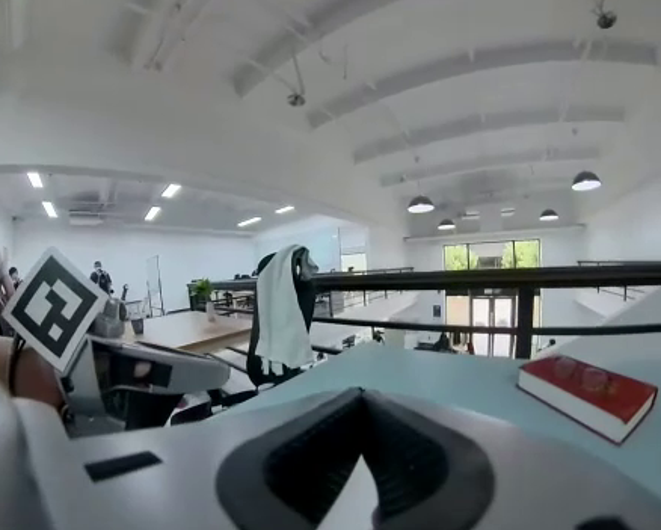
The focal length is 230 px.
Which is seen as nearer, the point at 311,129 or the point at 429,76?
the point at 429,76

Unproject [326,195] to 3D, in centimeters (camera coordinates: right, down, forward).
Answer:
(-9.0, -131.8, 429.9)

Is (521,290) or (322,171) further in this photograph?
(322,171)

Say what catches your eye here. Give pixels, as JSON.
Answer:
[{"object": "shut red book", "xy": [589, 393]}]

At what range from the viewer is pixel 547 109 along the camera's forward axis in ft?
8.27

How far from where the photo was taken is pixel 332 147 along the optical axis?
4498 mm

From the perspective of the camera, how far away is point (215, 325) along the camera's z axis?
136.9cm

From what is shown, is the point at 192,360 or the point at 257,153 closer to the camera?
the point at 192,360

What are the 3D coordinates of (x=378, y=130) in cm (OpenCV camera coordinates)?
(85.4, -266.1, 410.3)

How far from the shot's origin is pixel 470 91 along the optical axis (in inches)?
107.90

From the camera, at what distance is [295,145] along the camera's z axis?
375.4 centimetres

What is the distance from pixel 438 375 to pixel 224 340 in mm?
1029

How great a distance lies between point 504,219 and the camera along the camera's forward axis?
196.22 inches

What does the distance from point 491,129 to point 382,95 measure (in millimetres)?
2149

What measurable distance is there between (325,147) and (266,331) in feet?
14.02

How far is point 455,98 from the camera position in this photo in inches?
117.48

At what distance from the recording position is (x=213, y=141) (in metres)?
2.70

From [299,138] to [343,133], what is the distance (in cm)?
94.6
